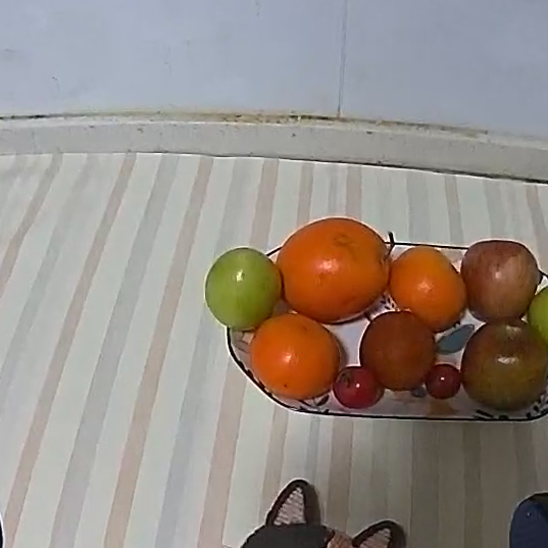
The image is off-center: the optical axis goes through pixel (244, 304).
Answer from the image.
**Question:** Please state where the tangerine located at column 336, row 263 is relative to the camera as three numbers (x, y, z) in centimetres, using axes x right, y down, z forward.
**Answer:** 5.7, -3.5, 42.3

